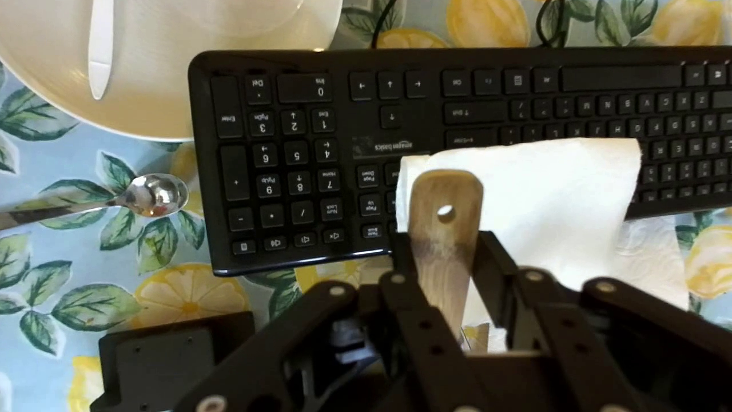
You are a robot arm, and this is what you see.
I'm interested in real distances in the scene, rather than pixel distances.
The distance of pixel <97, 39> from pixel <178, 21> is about 4.9 cm.
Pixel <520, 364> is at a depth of 9.3 cm.
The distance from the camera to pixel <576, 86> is 30.9 cm.
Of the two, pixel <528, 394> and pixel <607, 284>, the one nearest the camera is pixel <528, 394>.
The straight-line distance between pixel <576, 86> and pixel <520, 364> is 27.6 cm.
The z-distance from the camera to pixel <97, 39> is 25.4 cm.
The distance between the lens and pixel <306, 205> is 26.5 cm.
